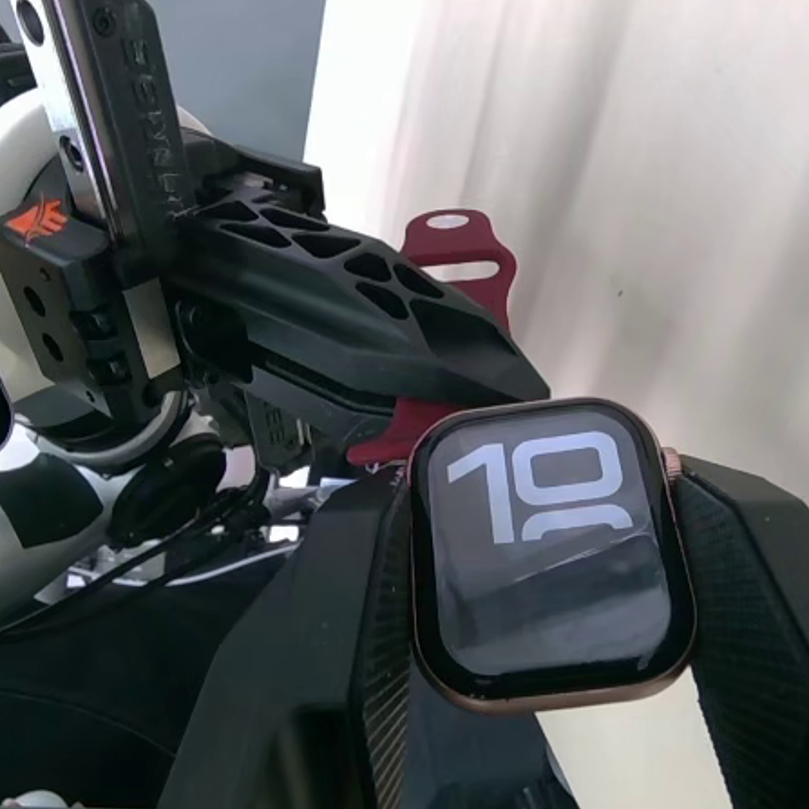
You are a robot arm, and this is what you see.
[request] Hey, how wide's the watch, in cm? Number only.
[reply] 3.3
